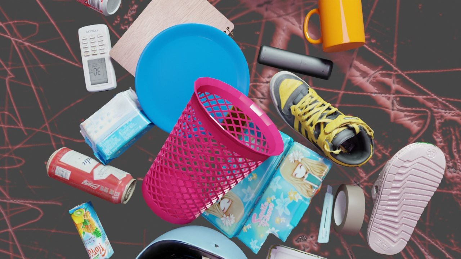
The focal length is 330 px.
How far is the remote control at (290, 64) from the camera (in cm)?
66.7
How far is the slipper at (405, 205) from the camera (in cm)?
64.2
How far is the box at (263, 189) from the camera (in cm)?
63.6
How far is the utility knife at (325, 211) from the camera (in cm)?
67.3
